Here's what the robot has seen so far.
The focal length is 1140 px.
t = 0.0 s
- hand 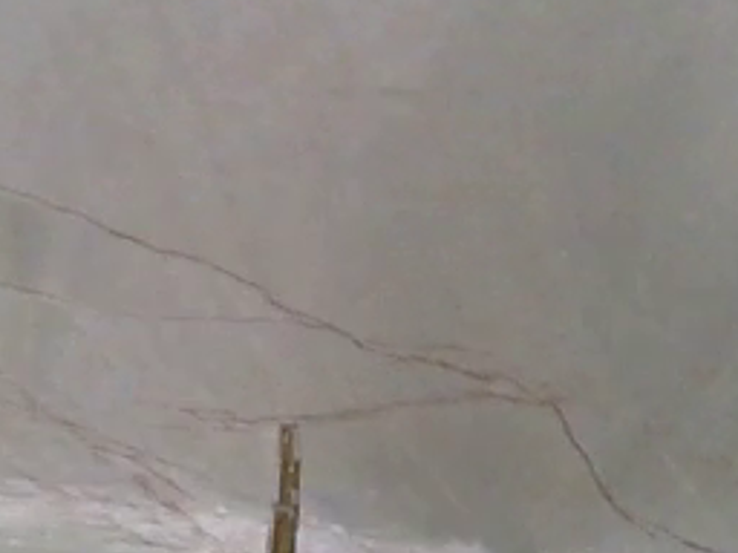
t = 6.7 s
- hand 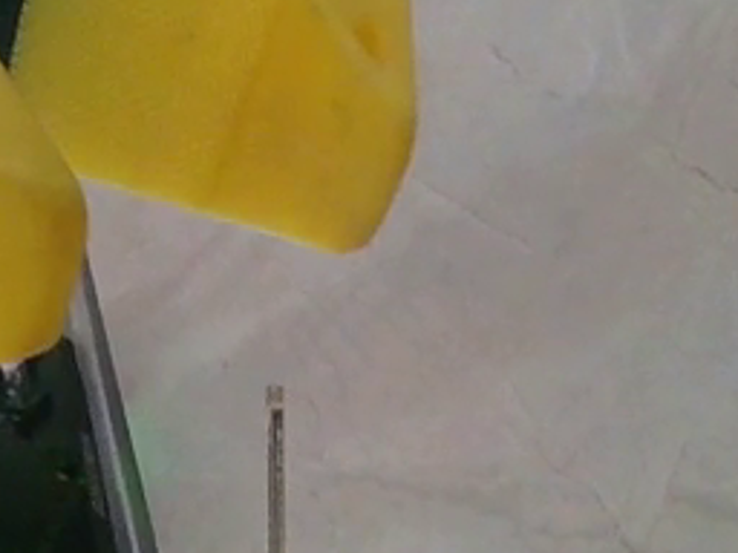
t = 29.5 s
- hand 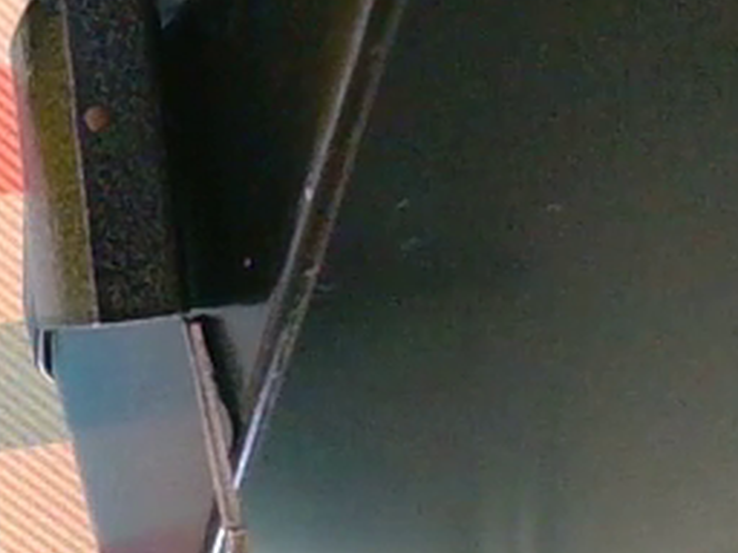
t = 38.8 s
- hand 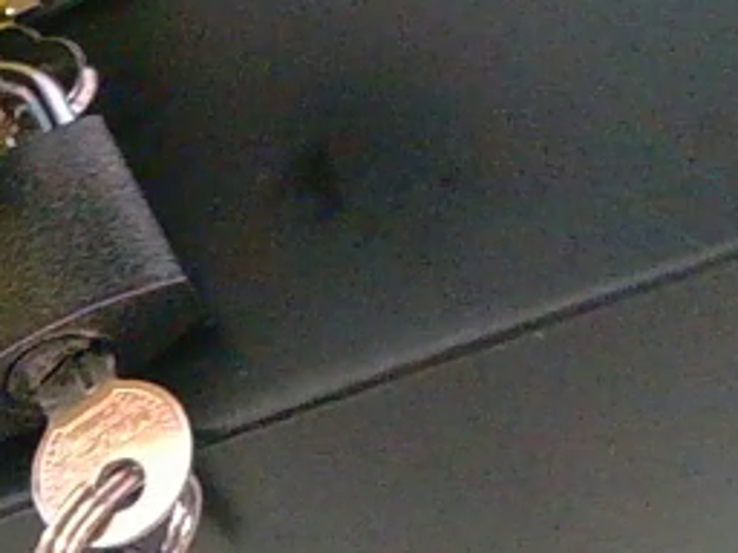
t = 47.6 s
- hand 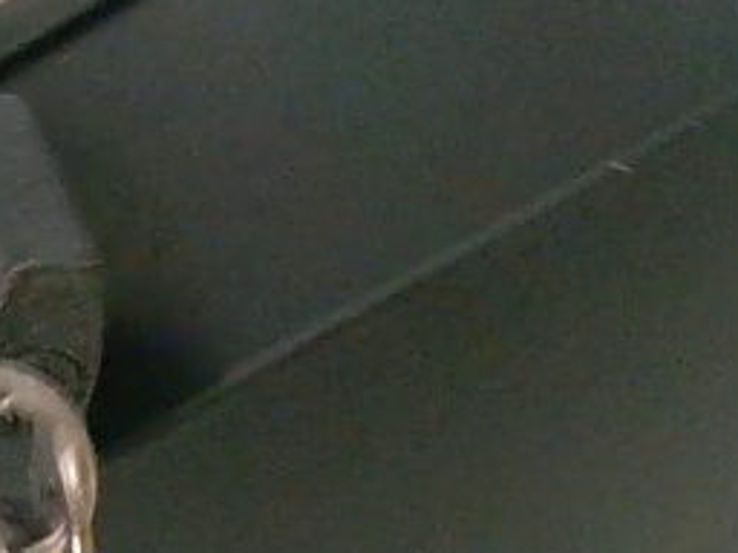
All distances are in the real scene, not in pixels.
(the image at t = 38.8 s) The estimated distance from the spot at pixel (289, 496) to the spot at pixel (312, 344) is 2.4 cm.
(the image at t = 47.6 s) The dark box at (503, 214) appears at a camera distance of 12.6 cm.
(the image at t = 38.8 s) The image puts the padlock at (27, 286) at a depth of 11.4 cm.
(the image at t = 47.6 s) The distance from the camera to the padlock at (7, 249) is 10.0 cm.
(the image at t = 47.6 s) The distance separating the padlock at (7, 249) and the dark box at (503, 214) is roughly 5.4 cm.
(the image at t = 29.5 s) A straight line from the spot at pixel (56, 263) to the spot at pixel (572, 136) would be 4.9 cm long.
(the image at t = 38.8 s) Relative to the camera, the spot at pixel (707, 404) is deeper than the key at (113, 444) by 3.1 cm.
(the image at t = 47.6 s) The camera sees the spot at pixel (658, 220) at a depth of 13.6 cm.
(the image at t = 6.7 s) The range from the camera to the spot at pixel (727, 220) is 32.3 cm.
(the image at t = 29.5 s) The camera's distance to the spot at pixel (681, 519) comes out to 17.4 cm.
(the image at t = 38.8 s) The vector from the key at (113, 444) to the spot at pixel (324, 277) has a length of 2.8 cm.
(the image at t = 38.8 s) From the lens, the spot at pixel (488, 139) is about 12.5 cm away.
